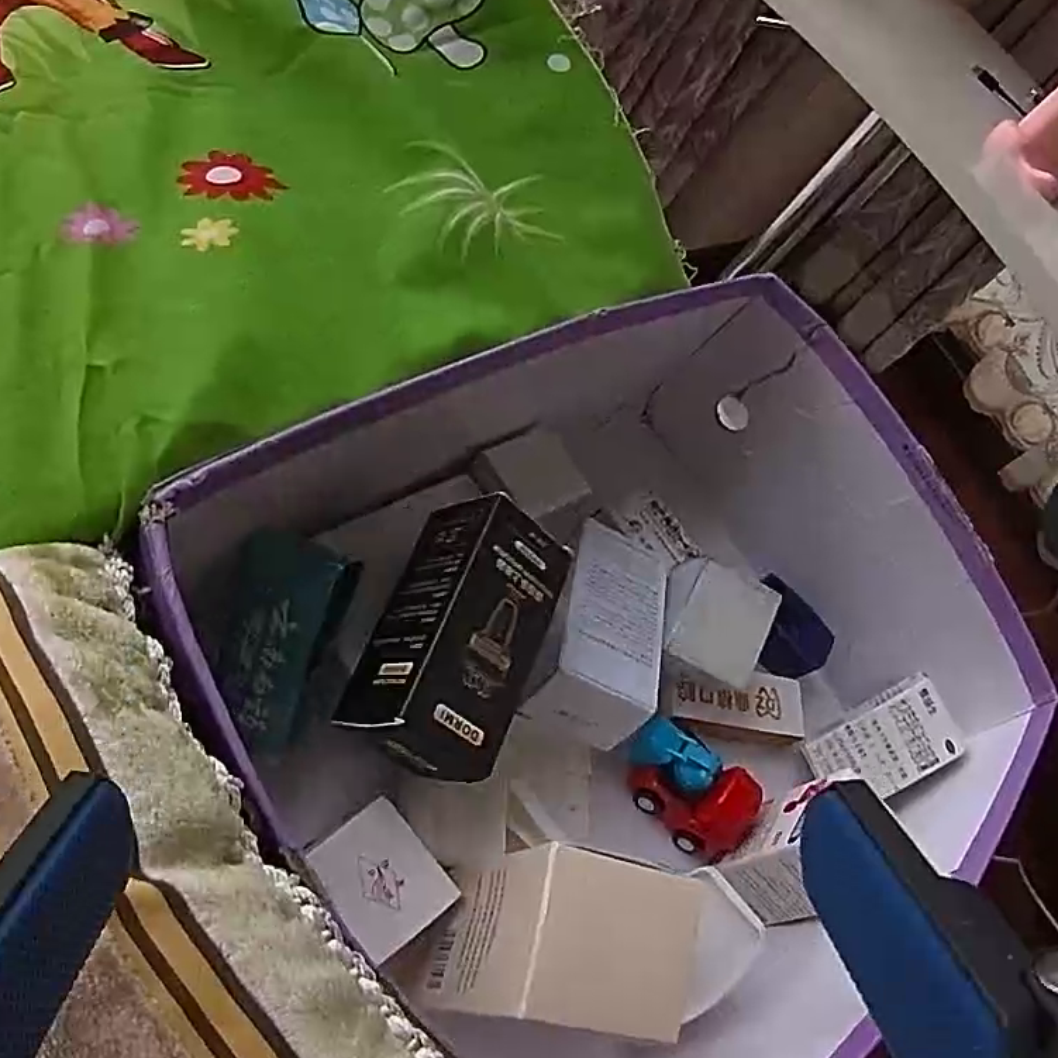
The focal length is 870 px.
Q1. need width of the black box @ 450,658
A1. 2.0 in

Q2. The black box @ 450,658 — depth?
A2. 10.3 in

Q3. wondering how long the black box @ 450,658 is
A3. 3.5 in

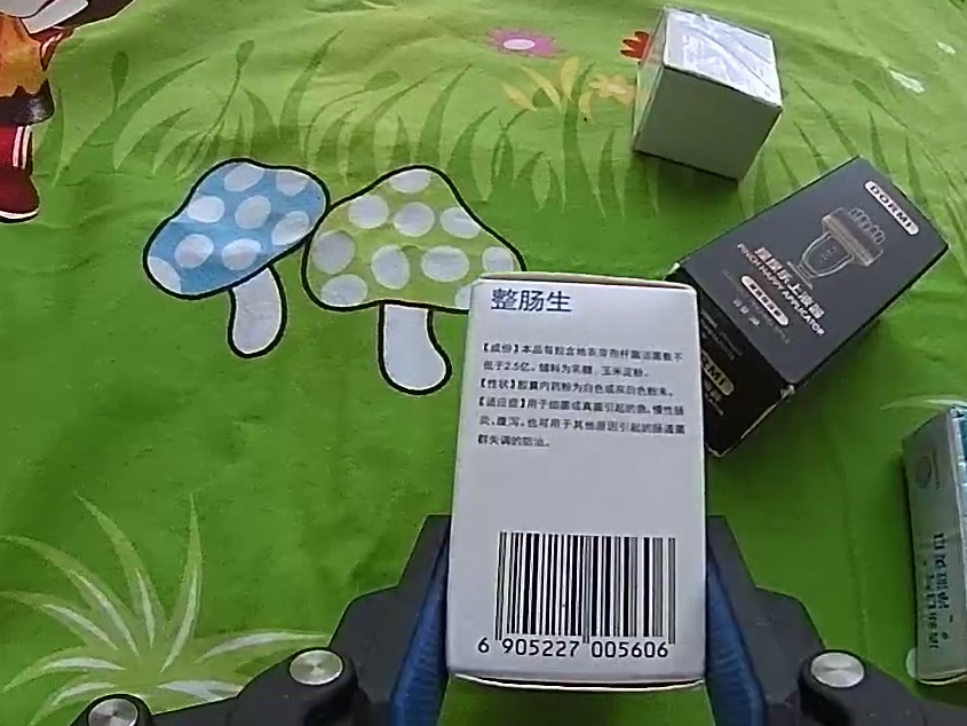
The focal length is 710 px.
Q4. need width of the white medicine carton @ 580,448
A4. 1.5 in

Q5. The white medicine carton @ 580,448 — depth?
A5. 4.3 in

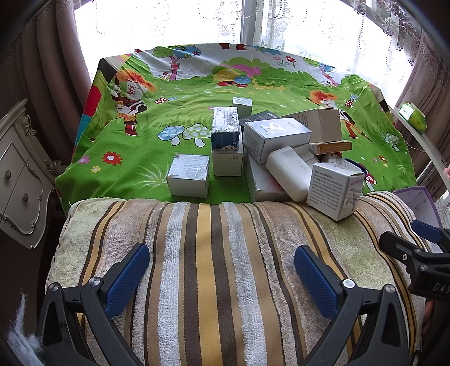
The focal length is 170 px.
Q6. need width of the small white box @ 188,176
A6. 1.8 in

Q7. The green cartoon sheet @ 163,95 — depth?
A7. 15.8 in

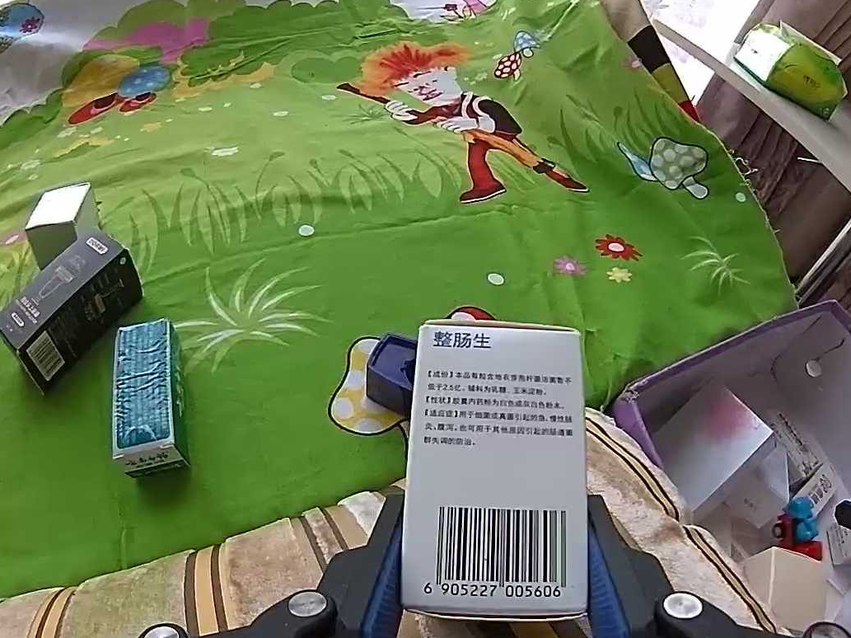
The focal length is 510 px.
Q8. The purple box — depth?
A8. 17.7 in

